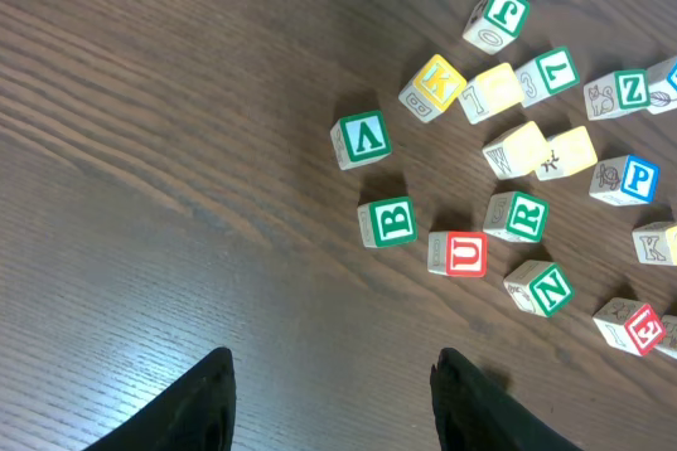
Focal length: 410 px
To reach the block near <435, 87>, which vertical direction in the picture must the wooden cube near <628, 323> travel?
up
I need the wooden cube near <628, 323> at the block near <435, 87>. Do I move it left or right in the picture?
left
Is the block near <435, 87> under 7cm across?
yes
